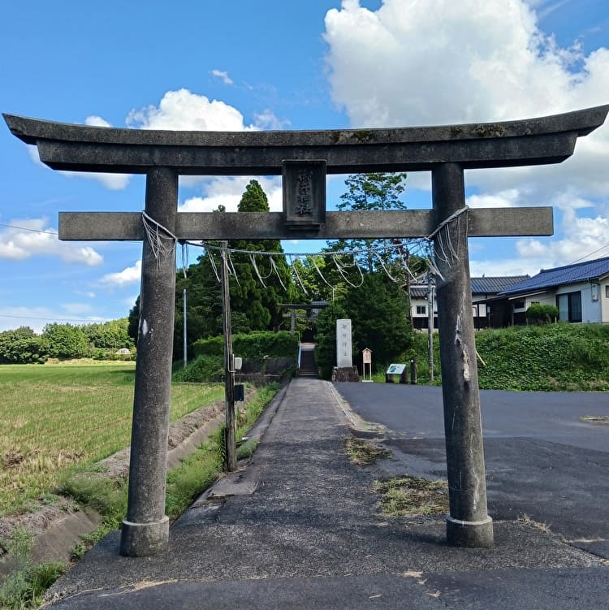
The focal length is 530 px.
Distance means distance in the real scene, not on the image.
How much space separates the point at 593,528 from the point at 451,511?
62.8 inches

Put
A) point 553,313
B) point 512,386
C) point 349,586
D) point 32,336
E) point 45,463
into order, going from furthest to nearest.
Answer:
1. point 32,336
2. point 553,313
3. point 512,386
4. point 45,463
5. point 349,586

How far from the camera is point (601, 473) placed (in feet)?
24.9

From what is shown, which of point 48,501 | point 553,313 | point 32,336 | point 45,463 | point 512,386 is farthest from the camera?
point 32,336

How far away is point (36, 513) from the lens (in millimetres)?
5246

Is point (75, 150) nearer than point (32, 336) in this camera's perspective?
Yes

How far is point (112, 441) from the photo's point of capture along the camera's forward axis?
10.5 m

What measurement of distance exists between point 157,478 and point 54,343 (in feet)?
231

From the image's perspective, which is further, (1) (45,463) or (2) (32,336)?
(2) (32,336)

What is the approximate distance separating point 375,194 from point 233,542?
31199mm

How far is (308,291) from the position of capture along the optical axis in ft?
20.3

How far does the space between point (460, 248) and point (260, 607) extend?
10.8 feet

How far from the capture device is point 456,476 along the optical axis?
4.66 metres

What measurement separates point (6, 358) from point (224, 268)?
2627 inches

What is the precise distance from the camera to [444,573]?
3.98 m

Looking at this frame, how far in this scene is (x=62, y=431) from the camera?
12.1m

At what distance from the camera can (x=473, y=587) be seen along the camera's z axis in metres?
3.72

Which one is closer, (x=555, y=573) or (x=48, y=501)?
(x=555, y=573)

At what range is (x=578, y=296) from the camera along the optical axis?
30.1 m

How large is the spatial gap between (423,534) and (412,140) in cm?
363

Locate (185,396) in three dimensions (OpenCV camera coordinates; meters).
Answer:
(-5.05, 3.90, 22.62)

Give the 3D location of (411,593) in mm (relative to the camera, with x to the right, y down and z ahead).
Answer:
(734, 1981, 3660)

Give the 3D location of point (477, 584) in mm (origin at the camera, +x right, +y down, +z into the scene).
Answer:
(1222, 1978, 3771)
